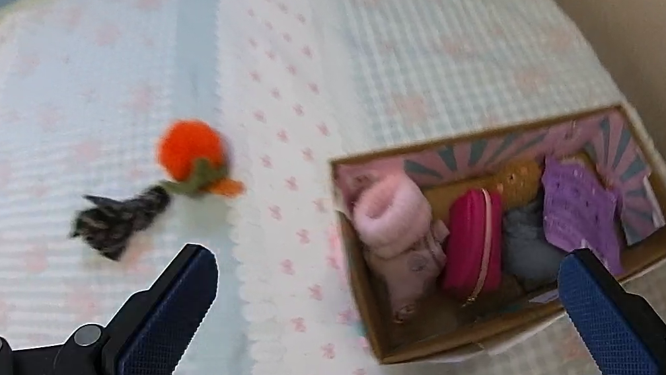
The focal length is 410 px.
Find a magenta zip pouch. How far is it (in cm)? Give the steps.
Location: (476, 246)
Endpoints: (468, 299), (482, 188)
Size in the image = √((482 - 468)² + (299 - 188)²) = 112 px
Physical size ≈ 9.9 cm
Depth = focal length × physical size / size in the image = 410 × 9.9 / 112 = 36.2 cm
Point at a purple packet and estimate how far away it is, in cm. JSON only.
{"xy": [581, 213], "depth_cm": 34.7}
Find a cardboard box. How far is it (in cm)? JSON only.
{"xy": [456, 342], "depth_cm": 26.1}
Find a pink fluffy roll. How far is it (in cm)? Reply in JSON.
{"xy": [393, 216], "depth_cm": 33.2}
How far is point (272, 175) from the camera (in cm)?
42.3
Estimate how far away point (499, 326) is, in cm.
27.5
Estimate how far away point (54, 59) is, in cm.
47.3
